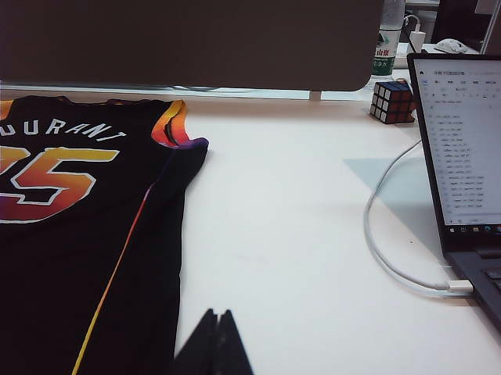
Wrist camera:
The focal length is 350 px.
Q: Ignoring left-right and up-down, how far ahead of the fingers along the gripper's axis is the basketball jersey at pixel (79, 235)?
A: 197 mm forward.
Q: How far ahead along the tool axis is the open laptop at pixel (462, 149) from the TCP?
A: That'd be 247 mm.
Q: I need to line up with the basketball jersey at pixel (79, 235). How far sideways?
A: About 160 mm left, I think.
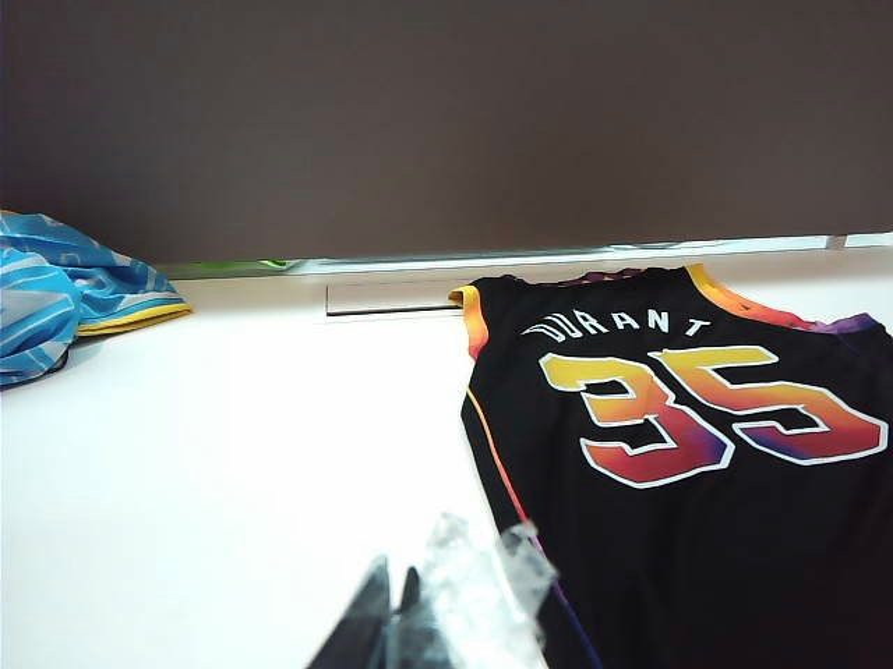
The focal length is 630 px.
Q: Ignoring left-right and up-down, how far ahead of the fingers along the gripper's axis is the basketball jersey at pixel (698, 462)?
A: 253 mm forward.
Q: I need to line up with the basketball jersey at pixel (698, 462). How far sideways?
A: About 160 mm right, I think.
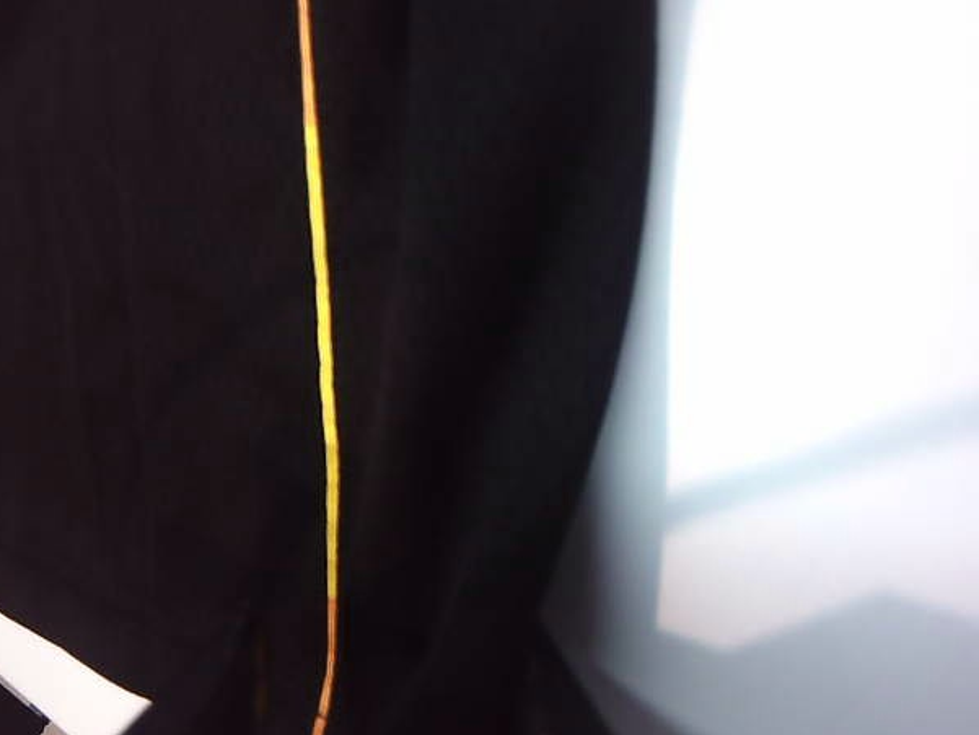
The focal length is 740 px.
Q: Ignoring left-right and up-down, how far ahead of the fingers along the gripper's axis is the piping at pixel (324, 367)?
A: 49 mm forward.
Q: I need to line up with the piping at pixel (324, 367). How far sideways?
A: About 18 mm left, I think.
